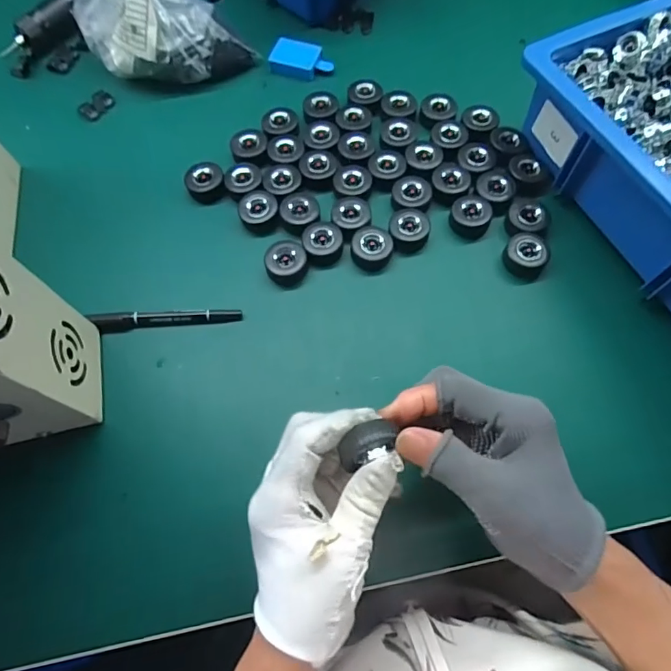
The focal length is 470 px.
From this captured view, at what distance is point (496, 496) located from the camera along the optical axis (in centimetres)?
26.4

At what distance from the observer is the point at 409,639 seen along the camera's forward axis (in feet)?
1.077

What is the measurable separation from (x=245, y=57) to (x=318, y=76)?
3.25 inches

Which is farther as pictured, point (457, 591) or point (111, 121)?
point (111, 121)

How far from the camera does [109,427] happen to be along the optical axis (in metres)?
0.385

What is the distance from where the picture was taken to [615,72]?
1.355 feet

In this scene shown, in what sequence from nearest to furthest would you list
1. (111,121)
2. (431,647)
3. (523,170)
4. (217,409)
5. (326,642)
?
(326,642) → (431,647) → (217,409) → (523,170) → (111,121)

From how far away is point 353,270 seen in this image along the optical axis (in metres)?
0.434

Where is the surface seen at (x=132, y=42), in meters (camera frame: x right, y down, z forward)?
(-0.206, -0.296, 0.475)

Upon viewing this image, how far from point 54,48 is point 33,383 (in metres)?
0.454

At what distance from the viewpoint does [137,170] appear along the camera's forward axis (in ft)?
1.560

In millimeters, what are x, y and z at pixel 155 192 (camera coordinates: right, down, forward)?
(-179, -141, 465)

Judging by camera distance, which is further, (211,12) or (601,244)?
(211,12)

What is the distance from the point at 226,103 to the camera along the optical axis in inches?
20.34

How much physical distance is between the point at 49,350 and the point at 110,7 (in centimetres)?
37.8

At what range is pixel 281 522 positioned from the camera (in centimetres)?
26.0

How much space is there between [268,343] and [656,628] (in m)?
0.324

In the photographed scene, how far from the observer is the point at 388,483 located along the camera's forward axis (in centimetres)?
26.4

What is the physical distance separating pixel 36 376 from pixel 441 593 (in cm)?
37.1

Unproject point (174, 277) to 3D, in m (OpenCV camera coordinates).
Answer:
(-0.146, -0.053, 0.426)

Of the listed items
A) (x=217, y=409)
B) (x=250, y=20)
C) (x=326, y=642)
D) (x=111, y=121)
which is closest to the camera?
(x=326, y=642)

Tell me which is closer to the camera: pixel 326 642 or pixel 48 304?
pixel 326 642

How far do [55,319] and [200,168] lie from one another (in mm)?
207
